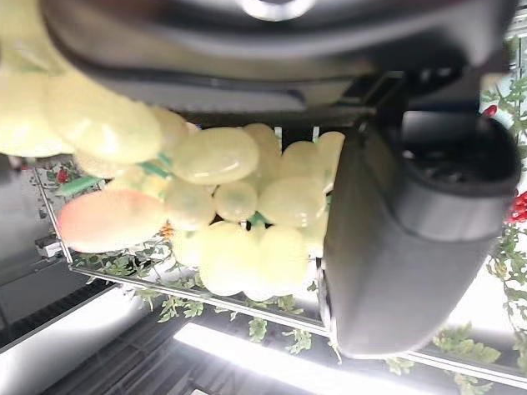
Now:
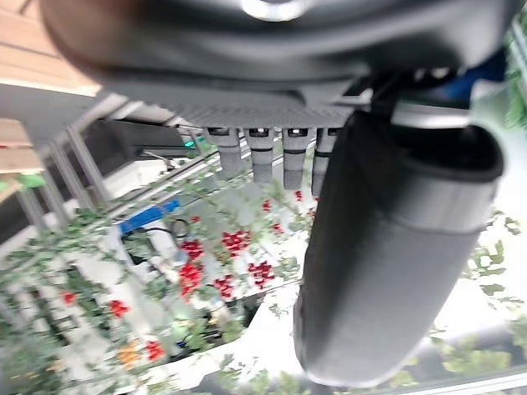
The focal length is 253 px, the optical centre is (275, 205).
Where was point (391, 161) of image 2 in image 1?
on the gripper
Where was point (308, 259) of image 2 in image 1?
on the gripper
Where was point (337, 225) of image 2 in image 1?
on the gripper
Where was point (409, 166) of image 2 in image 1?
on the gripper
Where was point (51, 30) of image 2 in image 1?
on the gripper
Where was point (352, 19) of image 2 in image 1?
on the gripper
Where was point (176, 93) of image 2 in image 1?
on the gripper
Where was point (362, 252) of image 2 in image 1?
on the gripper
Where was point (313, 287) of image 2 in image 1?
on the gripper
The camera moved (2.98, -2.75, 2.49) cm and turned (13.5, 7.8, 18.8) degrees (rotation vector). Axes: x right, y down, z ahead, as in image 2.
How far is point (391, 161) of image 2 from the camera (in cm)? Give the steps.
Same point in image 1: it moves with the camera, so can't triangulate
Estimated depth ≈ 5.2 cm
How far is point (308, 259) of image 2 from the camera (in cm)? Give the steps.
Same point in image 1: it moves with the camera, so can't triangulate
Estimated depth ≈ 9.0 cm
